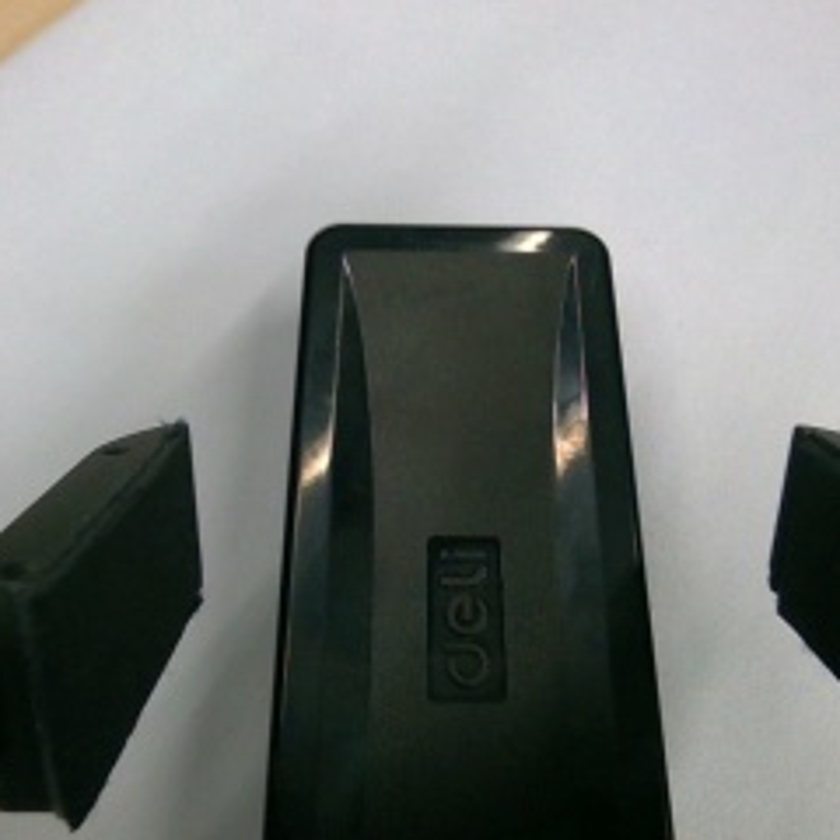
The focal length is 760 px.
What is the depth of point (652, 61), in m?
0.182
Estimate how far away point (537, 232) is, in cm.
12.3
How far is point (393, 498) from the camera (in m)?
0.106
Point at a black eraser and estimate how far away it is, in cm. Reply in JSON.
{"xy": [467, 561], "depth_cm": 10.3}
